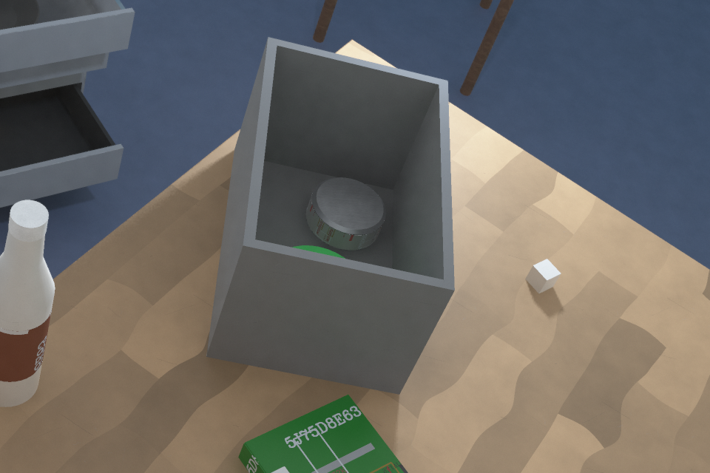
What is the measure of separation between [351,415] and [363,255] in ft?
0.767

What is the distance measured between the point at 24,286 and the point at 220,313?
219 mm

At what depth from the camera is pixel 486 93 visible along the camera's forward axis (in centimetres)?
315.4

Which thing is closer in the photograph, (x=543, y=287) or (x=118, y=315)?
(x=118, y=315)

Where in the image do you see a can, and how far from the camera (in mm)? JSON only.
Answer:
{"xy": [345, 213], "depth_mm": 1402}

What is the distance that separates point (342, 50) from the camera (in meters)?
1.651

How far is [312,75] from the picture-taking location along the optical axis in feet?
4.521

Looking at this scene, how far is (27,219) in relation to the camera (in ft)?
3.349

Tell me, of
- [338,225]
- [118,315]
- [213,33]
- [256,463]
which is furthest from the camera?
[213,33]

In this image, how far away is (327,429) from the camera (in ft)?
4.008

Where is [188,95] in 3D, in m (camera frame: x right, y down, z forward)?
(-0.368, -0.312, 2.849)

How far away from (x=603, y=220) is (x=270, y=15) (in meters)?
1.710

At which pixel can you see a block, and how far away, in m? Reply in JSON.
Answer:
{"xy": [543, 276], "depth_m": 1.444}

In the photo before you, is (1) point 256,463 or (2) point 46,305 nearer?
(2) point 46,305

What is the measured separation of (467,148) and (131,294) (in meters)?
0.499

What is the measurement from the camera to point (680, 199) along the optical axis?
309.1 centimetres

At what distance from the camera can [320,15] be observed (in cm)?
305.5

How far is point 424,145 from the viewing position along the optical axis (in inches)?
54.70

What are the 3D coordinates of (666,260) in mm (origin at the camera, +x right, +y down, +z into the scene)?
(378, 29, 1557)
